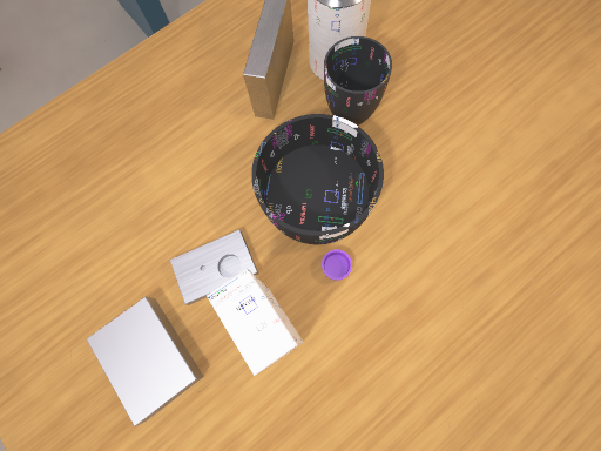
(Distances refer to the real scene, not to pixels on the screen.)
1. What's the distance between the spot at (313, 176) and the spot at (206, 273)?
16.3 cm
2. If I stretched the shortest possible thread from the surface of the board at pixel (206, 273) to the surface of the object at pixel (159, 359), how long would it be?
2.5 cm
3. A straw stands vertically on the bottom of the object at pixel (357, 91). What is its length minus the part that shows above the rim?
7.8 cm
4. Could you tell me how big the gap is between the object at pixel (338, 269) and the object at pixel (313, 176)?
0.9 cm
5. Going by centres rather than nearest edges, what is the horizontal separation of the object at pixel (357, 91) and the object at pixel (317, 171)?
11.3 cm
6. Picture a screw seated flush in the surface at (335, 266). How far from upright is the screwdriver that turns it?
0 degrees
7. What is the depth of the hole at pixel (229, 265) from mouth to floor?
1.0 cm
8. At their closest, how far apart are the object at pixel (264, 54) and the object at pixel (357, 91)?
5.7 cm
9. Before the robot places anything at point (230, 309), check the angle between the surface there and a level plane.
0 degrees
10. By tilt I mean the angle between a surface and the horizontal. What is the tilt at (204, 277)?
1 degree
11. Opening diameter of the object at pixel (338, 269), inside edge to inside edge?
2.8 cm
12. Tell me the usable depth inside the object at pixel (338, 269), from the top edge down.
1.1 cm
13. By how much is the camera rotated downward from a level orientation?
74 degrees
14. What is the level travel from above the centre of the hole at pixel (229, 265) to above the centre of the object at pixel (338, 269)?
11.5 cm
